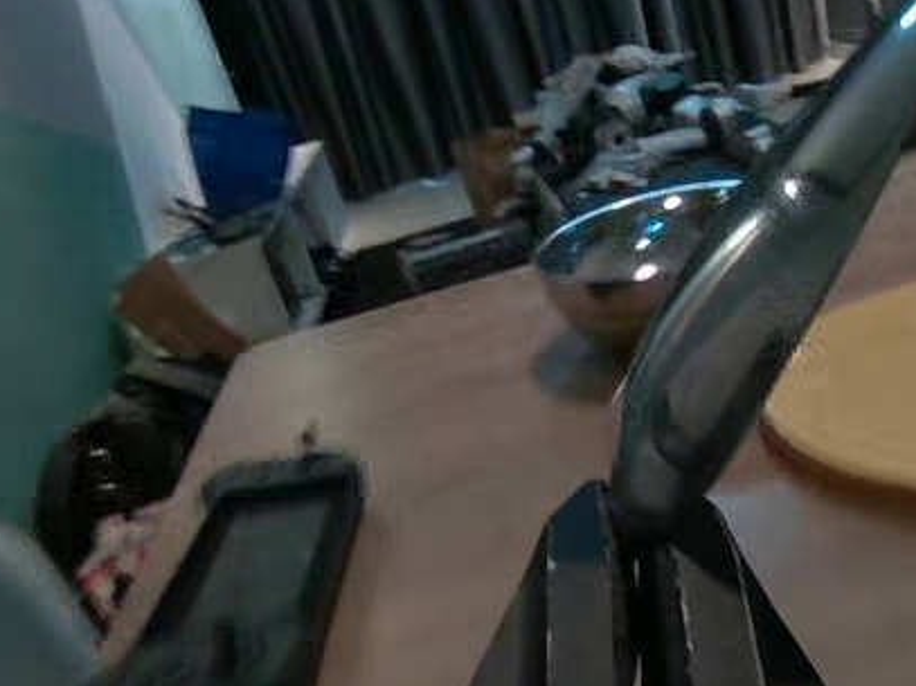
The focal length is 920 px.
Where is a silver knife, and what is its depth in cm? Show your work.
Location: (779, 255)
Endpoints: (721, 210), (836, 276)
Size in pixels = √((836 − 721)² + (276 − 210)²) = 133 px
Actual size ≈ 1.3 cm
Depth = focal length × actual size ÷ size in pixels = 920 × 1.3 ÷ 133 = 9.0 cm
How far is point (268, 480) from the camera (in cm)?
47.3
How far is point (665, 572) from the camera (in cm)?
8.1
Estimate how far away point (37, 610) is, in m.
0.460
